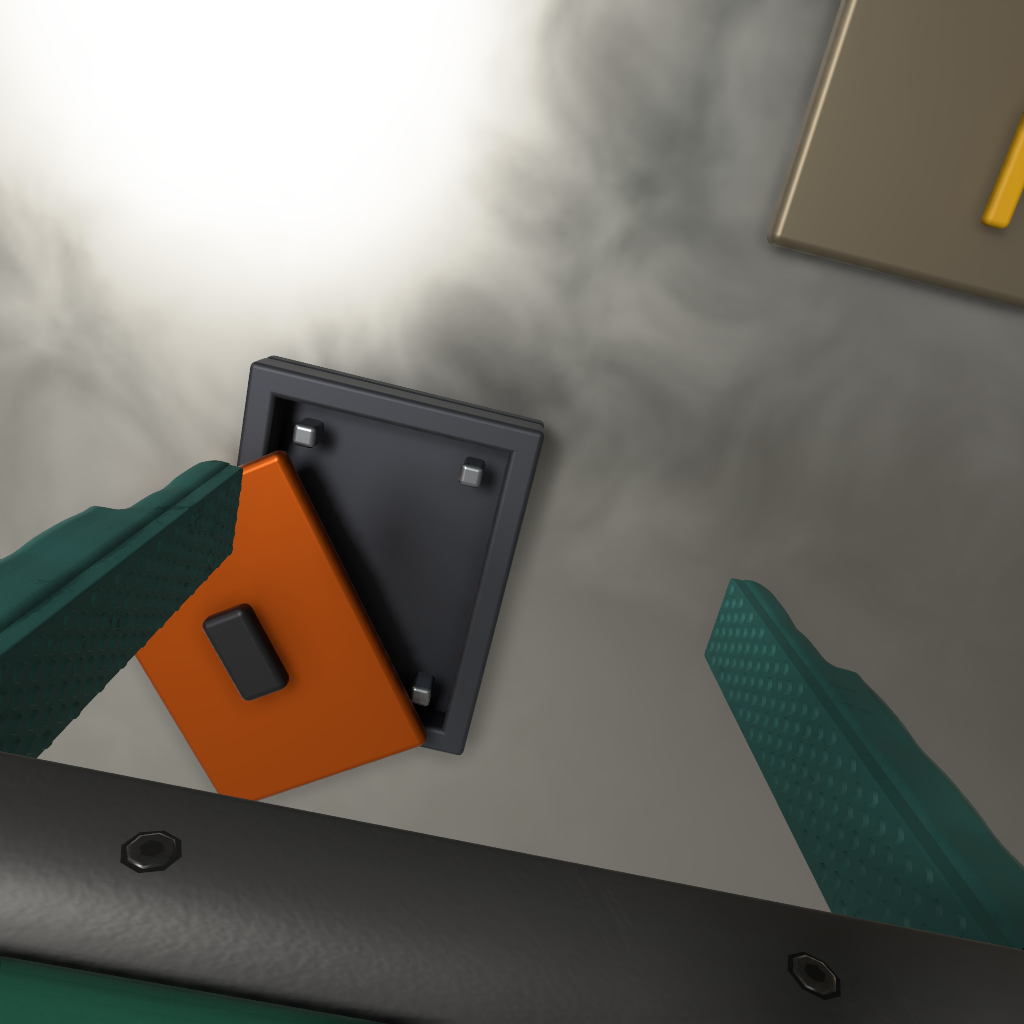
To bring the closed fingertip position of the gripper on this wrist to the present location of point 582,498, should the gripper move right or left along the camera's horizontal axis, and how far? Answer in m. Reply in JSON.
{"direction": "right", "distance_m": 0.034}

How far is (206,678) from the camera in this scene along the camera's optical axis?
28.5 cm

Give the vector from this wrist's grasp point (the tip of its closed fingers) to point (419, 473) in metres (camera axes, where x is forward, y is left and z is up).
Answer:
(0.074, 0.025, 0.028)

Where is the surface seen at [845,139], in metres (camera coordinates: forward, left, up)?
(0.243, -0.103, 0.115)

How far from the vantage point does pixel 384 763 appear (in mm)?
329

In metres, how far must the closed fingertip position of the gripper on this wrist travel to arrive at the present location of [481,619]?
0.079

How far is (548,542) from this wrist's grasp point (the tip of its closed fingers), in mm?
91

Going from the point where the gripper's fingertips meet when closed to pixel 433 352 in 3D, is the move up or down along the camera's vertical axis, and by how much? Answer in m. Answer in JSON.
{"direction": "up", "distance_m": 0.070}

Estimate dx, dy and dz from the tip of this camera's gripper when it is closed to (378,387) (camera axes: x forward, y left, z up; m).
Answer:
(0.059, 0.038, 0.056)

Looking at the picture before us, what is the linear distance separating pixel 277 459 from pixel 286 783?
12.6 cm

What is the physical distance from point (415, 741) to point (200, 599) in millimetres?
92

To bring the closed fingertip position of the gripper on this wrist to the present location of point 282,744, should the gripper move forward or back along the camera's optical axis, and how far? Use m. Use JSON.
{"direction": "forward", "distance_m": 0.085}

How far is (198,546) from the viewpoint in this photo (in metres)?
0.177

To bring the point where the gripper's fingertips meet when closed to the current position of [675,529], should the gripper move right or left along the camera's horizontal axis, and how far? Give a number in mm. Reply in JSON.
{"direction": "right", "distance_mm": 68}

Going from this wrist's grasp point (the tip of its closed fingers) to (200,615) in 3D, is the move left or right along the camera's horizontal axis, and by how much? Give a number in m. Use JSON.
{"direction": "left", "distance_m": 0.102}

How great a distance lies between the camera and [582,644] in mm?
309

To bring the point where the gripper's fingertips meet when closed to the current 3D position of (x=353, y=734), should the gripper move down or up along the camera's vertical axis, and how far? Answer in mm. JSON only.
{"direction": "down", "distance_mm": 68}

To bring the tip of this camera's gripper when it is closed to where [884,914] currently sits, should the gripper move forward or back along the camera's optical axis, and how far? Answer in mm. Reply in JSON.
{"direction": "back", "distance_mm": 92}

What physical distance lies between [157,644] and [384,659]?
0.081 m

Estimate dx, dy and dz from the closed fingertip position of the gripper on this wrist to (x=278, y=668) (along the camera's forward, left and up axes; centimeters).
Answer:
(6.8, 7.4, -4.1)
